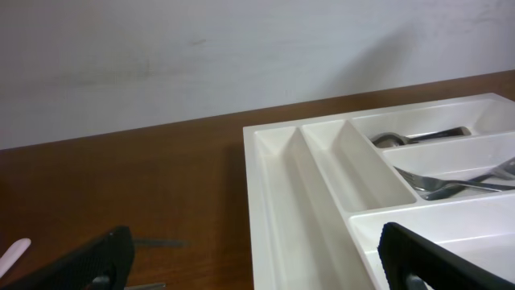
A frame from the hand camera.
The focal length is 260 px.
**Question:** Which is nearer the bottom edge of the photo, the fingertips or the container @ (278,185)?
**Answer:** the fingertips

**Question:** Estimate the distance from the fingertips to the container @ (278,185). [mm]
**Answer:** 282

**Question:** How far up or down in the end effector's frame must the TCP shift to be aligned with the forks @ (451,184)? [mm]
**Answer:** 119 down

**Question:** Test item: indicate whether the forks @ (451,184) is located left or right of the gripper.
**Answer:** right

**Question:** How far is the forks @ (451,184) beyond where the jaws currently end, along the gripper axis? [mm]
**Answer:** 205

